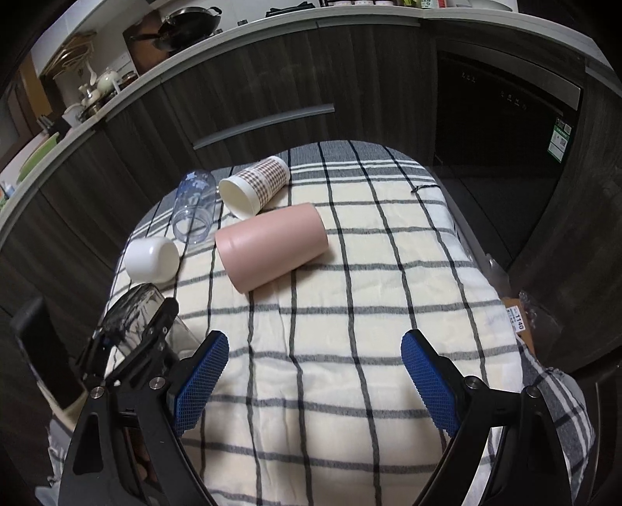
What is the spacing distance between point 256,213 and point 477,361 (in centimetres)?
31.5

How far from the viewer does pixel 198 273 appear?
0.30 meters

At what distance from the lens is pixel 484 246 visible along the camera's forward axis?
0.63 meters

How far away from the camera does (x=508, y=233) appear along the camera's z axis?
0.49 metres

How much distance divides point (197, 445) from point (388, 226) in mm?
327

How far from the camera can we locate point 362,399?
176 mm

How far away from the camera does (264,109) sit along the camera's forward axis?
0.73 metres

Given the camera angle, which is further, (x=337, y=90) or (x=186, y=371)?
(x=337, y=90)

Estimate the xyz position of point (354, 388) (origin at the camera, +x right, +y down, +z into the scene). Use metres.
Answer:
(0.034, 0.104, 0.184)

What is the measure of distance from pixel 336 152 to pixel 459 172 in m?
0.59

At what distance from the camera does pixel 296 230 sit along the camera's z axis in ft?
0.75

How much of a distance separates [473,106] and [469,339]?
2.250 feet

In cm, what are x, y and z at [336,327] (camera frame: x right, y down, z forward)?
(2.1, 5.7, 22.1)

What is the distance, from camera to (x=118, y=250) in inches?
30.54

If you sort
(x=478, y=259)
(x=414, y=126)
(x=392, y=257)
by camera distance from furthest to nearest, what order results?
1. (x=414, y=126)
2. (x=478, y=259)
3. (x=392, y=257)

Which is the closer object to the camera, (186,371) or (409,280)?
(186,371)

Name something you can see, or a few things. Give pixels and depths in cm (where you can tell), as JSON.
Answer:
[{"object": "pink cup", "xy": [272, 245], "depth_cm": 22.3}, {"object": "white cup", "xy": [151, 258], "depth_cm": 25.6}, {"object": "glass cup", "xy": [136, 311]}, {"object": "clear blue-tinted cup", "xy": [194, 209]}, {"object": "checked paper cup", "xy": [256, 183], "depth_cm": 29.9}, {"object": "cloth", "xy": [349, 311], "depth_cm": 22.7}]

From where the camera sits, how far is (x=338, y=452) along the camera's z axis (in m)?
0.15
